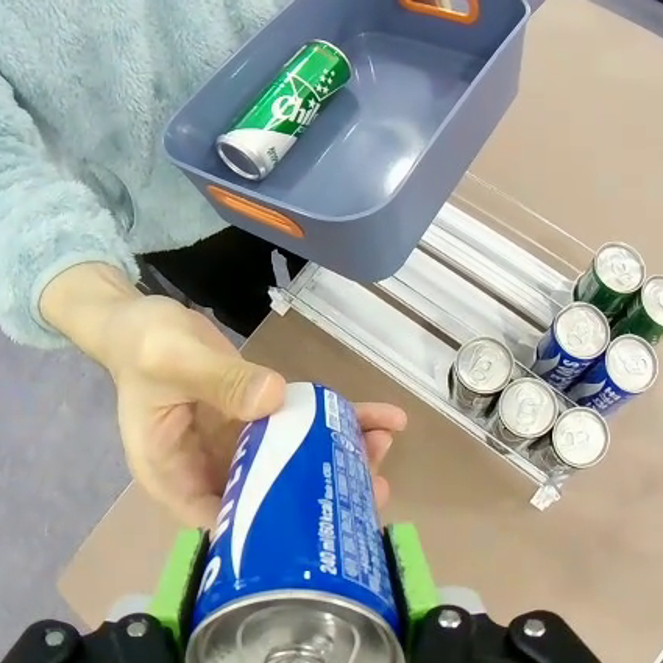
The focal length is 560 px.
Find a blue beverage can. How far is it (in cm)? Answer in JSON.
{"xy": [294, 648], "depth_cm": 10.8}
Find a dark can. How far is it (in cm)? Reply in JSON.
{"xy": [659, 311], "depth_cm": 42.9}
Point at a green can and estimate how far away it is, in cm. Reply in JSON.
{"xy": [267, 131], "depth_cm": 41.4}
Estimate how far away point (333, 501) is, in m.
0.138
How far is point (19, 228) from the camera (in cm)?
30.1
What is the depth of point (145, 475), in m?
0.225
